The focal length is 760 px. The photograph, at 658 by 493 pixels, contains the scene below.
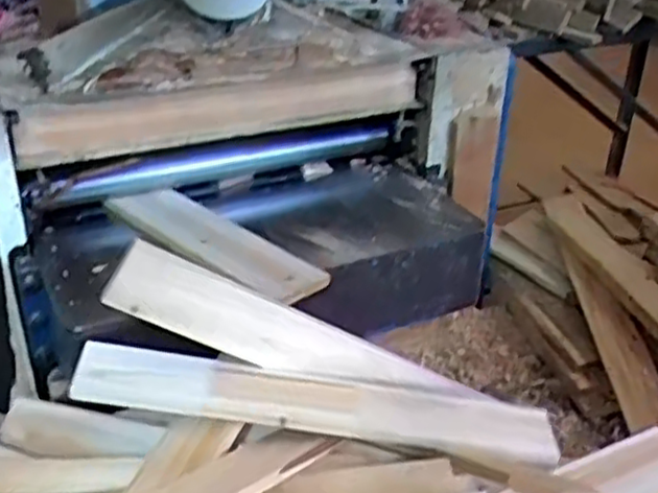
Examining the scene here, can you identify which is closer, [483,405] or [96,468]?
[96,468]

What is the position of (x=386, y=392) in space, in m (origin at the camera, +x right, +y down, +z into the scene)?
(0.061, 0.153, 0.797)

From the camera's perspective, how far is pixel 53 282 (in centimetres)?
84.1

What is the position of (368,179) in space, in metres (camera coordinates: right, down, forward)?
(0.057, -0.098, 1.103)

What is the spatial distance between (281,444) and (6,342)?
390 millimetres

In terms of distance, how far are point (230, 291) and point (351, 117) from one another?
1.194 feet

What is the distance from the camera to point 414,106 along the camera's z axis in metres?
1.073

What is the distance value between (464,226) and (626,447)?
0.323 metres

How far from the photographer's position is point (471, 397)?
0.839 m

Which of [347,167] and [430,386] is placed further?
[347,167]

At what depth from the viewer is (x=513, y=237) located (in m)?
1.273

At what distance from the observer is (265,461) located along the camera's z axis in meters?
0.716

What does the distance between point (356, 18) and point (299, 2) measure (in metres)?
0.117

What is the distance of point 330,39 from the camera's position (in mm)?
1010

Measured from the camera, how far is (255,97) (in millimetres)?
946

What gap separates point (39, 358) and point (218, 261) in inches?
10.71

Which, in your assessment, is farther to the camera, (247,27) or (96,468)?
(247,27)

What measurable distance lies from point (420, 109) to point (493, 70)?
113 millimetres

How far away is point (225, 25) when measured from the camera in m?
0.913

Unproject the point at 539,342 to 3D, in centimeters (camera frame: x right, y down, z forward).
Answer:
(31.4, 14.2, 112.8)

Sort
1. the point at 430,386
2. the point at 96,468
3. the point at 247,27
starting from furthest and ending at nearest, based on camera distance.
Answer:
the point at 247,27 > the point at 430,386 > the point at 96,468

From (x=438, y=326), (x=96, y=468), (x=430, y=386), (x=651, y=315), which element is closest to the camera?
(x=96, y=468)

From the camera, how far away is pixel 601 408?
1.023 m
